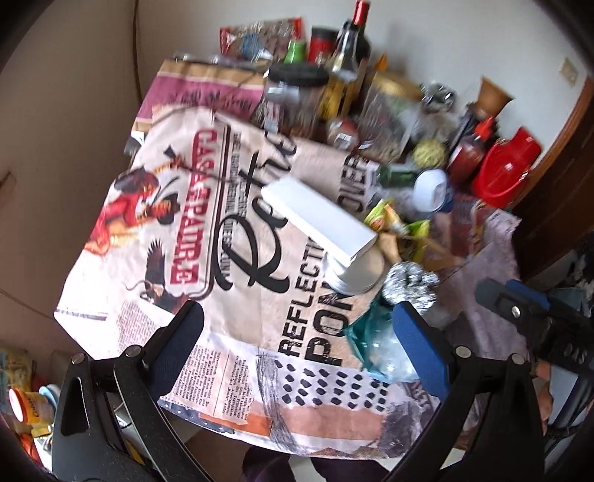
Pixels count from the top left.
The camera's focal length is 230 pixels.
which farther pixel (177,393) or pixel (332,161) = Pixel (332,161).
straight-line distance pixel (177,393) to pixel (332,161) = 39.3 cm.
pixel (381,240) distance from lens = 25.3 cm.
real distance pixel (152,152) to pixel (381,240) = 36.6 cm.
